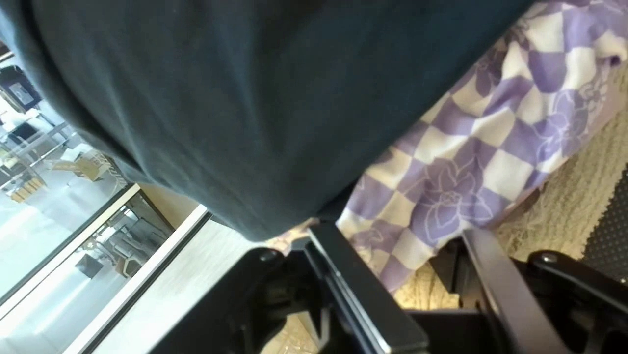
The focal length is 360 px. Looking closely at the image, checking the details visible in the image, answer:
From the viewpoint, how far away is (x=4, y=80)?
3436mm

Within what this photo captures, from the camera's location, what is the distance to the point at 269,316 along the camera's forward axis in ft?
0.363

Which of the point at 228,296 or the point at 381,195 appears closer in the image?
the point at 228,296

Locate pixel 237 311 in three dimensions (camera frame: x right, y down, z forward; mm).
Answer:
(-19, 32, 87)

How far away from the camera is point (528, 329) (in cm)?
7.7

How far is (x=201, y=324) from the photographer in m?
0.082

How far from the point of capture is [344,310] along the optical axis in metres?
0.091

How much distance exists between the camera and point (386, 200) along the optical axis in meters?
0.142

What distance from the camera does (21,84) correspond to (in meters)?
3.538

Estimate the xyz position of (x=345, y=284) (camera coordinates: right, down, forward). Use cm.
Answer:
(0.8, 2.7, 9.3)

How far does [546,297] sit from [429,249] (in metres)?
0.041

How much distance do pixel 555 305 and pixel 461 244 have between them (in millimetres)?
34

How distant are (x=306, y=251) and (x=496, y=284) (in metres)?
0.058

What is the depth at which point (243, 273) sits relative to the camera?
0.104 metres

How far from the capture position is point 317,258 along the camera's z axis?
0.383ft

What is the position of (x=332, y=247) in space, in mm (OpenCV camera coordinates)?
(6, 23, 121)

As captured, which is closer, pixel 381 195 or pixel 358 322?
pixel 358 322
